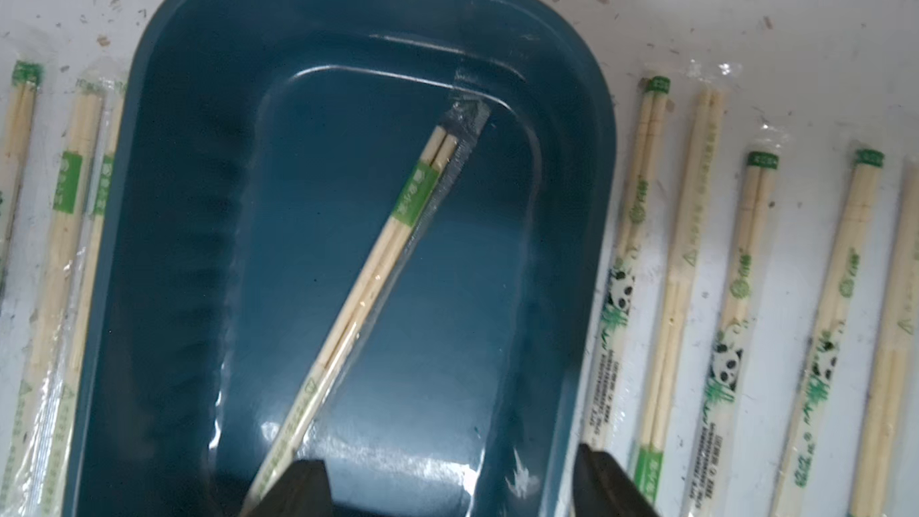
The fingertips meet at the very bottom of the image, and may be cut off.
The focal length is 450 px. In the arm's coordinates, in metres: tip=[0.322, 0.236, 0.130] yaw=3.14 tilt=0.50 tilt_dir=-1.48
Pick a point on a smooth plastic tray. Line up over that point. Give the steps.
Smooth plastic tray: at (301, 61)
Where the gripper would land: (457, 358)
Gap right in the picture: about -0.072 m
Gap up in the picture: about 0.128 m
Picture right, in the arm's axes = (cos(yaw), sin(yaw)) = (cos(3.14), sin(3.14)) = (-1.000, 0.002)
Picture up, in the arm's axes = (-sin(yaw), cos(yaw)) = (-0.002, -1.000)
Move = gap right * picture right + gap up * picture up = -0.072 * (-1.000, 0.002) + 0.128 * (-0.002, -1.000) = (0.072, -0.128) m
Target = tip + move = (0.322, 0.236) + (0.072, -0.128) = (0.394, 0.108) m
Distance to move = sqrt(0.072^2 + (-0.128)^2) = 0.147 m
Lined up before moving (within 0.02 m)? 0.147 >= 0.02, so no
